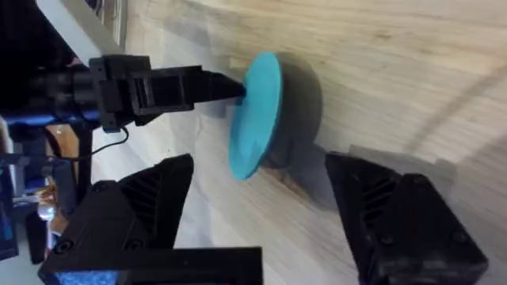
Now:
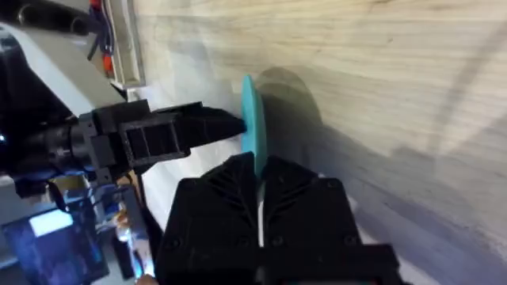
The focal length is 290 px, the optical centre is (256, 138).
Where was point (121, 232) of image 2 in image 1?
[43, 209]
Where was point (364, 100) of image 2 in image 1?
[353, 109]
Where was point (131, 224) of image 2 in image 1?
[58, 202]
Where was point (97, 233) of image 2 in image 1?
[14, 206]
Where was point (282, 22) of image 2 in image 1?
[294, 31]
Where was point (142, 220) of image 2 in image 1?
[74, 198]
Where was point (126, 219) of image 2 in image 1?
[51, 196]
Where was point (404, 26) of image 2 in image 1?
[397, 58]
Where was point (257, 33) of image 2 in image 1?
[267, 35]
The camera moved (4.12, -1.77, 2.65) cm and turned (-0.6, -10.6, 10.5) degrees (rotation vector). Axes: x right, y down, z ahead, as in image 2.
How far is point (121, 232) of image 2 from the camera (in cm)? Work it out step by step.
Same point in image 1: (43, 209)
Lens distortion: small
With the camera's turn undone = (43, 209) rotated by (0.6, 10.6, -10.5) degrees = (130, 228)
Disparity in x = 130 - 121 = 9 px, too small to triangulate
Estimated depth ~ 163.2 cm
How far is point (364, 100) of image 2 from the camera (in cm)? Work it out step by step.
Same point in image 1: (353, 109)
Lens distortion: small
With the camera's turn undone = (353, 109) rotated by (0.6, 10.6, -10.5) degrees = (409, 80)
Disparity in x = 409 - 364 = 45 px
Pixels from centre = 409 - 256 = 153 px
Depth = (focal length * move right - pixels from centre * move ahead) / disparity = (290 * 4.12 - 153 * 2.65) / 45 = (1194.8 - 405.45) / 45 = 789.35 / 45 = 17.5 cm
